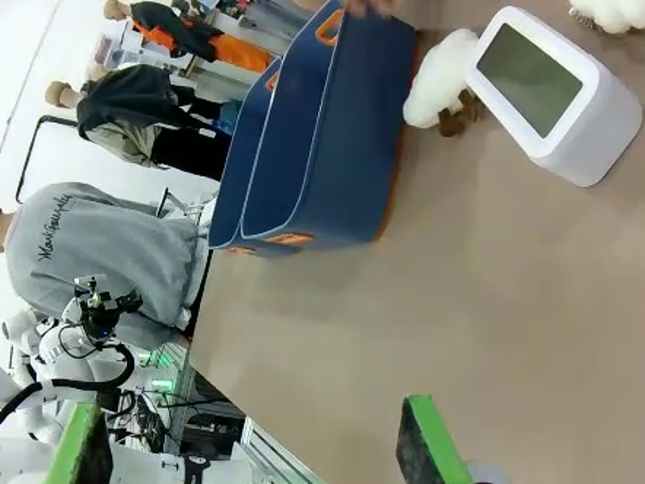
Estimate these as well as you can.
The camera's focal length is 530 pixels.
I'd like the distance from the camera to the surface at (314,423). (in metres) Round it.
Depth: 0.54m.
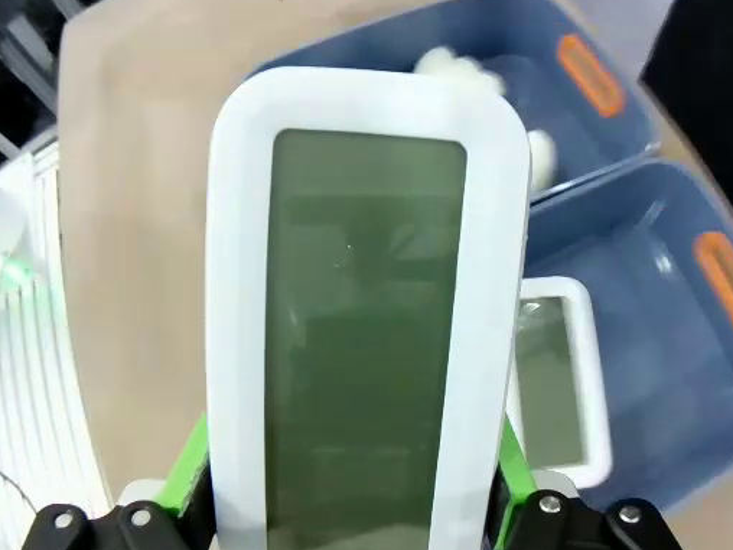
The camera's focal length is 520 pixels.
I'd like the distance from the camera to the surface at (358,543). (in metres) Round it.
Depth: 0.11m.
